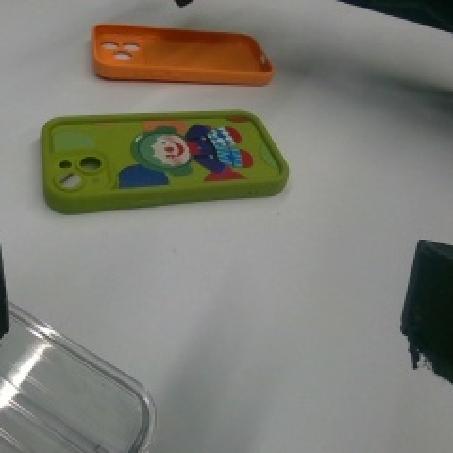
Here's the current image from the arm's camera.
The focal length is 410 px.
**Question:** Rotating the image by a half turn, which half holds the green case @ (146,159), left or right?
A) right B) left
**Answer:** A

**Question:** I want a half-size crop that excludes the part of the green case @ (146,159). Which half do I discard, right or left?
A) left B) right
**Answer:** A

